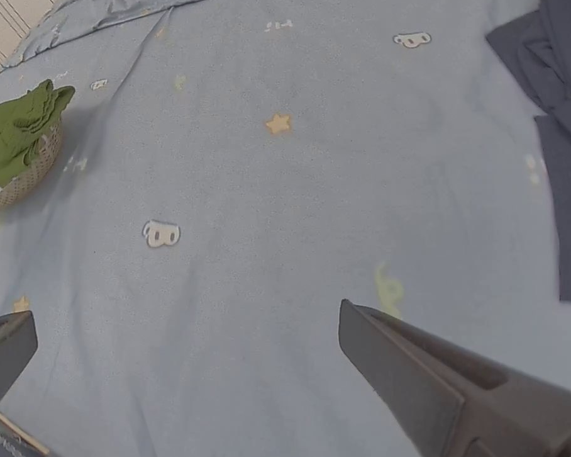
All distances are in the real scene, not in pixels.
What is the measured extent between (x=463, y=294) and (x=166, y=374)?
26.6cm

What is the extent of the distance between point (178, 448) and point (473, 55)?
1.779ft

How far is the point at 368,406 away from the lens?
25.5cm

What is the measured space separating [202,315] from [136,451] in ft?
0.466

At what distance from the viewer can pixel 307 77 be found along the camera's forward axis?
1.423 ft

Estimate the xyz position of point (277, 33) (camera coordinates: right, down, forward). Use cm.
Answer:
(0.3, -32.4, 50.0)

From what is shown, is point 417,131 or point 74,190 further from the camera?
point 74,190

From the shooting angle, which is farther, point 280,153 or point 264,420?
point 280,153

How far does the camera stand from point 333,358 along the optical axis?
277mm

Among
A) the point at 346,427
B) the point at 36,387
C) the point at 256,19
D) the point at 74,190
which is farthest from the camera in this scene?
the point at 256,19

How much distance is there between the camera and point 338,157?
36.4 cm

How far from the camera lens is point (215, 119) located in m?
0.434

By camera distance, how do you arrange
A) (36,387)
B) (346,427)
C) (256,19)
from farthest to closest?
(256,19), (36,387), (346,427)

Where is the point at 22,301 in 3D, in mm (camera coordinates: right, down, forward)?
(-337, 118, 348)

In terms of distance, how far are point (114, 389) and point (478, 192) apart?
39.6cm

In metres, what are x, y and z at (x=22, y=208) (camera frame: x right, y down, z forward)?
(-0.432, -0.015, 0.432)

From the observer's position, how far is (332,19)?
0.486 m

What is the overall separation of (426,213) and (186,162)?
286 mm

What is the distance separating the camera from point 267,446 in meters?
0.251

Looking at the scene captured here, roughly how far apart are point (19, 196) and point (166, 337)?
1.220ft

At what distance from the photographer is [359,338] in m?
0.098

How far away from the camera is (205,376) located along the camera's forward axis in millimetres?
284

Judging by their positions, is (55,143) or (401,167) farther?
(55,143)
